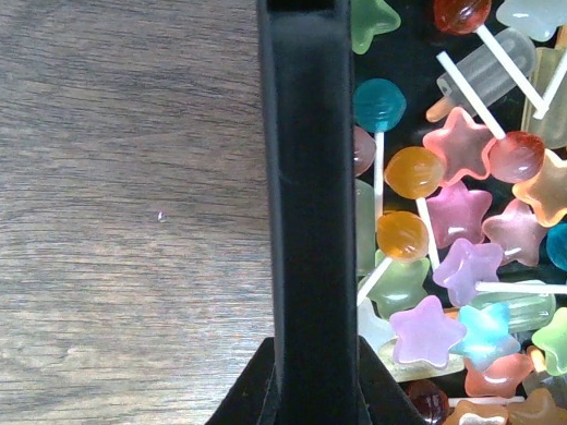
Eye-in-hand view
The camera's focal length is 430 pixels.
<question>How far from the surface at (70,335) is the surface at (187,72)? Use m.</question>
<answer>0.087 meters.</answer>
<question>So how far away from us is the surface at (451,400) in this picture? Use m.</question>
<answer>0.127 meters.</answer>
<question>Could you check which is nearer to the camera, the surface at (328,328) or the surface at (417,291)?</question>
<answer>The surface at (328,328).</answer>
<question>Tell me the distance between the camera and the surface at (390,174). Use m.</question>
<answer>0.116 meters.</answer>
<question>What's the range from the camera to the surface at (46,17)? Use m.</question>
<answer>0.118 meters.</answer>
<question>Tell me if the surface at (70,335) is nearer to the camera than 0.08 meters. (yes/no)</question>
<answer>No.</answer>
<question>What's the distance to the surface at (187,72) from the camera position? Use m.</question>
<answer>0.120 meters.</answer>
